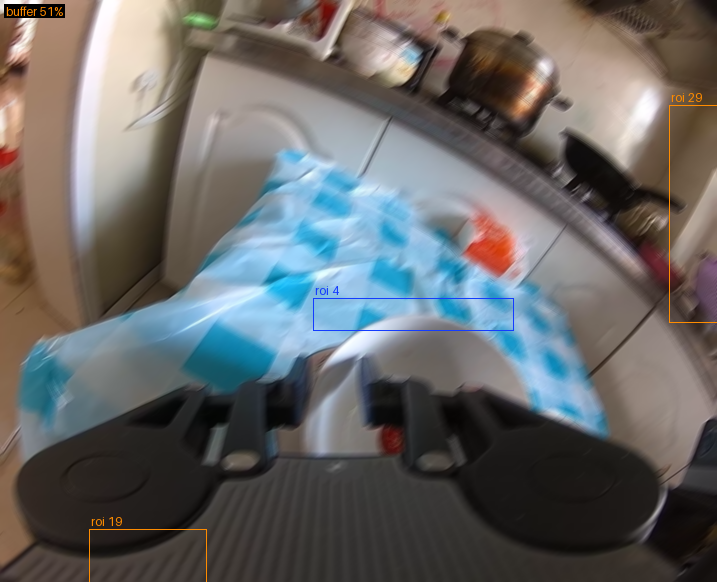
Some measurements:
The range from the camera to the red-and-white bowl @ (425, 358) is 17.4cm.
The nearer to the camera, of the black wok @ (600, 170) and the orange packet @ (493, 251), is the orange packet.
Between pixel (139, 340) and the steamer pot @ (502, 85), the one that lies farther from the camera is the steamer pot @ (502, 85).
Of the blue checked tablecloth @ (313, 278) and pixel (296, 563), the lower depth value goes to pixel (296, 563).
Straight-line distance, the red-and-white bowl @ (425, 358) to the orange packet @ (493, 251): 39.9cm.
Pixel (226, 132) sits 56.3cm from the camera.
